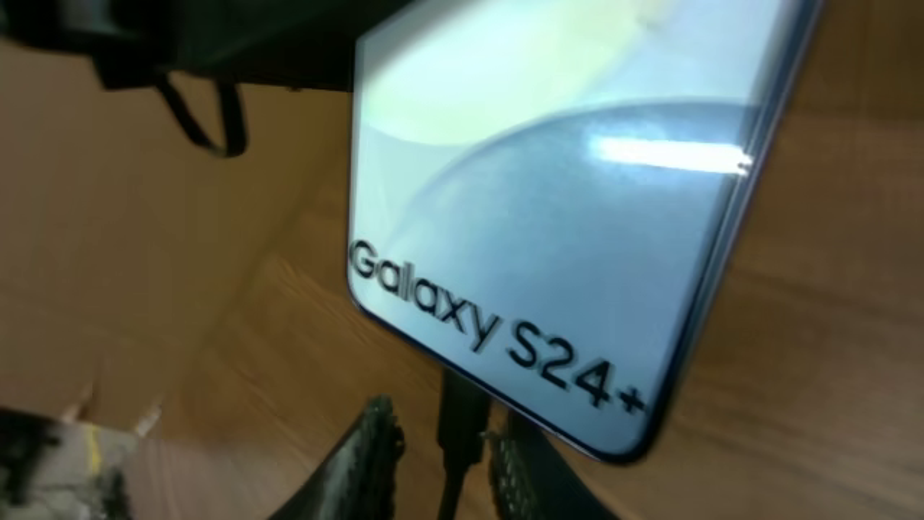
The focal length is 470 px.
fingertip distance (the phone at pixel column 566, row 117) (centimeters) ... 6
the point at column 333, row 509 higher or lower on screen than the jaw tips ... lower
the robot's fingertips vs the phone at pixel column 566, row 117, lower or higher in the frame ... lower
